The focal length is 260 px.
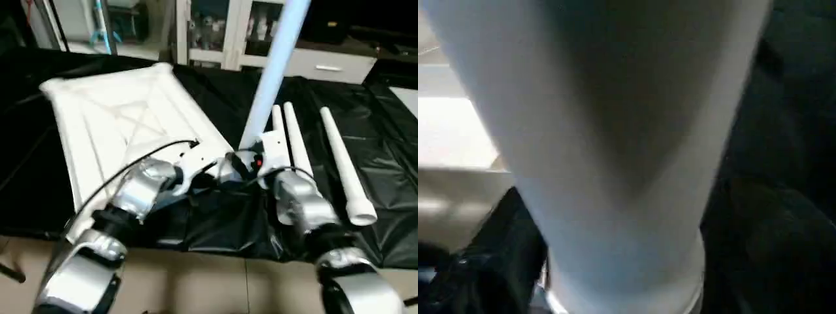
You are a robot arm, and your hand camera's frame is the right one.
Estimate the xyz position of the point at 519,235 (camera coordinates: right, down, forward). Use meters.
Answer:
(-0.026, 0.019, 0.064)

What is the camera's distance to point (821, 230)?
0.063 m

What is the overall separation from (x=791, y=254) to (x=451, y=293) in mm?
75

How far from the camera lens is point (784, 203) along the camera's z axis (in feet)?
0.235

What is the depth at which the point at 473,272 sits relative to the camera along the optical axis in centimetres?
5.4

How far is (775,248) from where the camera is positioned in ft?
0.218

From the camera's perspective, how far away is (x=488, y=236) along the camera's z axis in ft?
0.199

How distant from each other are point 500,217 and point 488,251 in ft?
0.034

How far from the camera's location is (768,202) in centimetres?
7.3

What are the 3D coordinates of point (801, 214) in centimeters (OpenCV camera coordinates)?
(4.6, 1.5, 6.8)

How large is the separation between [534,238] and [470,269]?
1.7 centimetres

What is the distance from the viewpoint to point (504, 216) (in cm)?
6.7

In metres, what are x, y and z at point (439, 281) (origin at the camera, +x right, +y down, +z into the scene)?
(-0.037, 0.024, 0.051)

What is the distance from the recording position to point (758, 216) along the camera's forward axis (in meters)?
0.072

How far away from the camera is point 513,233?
0.063 meters
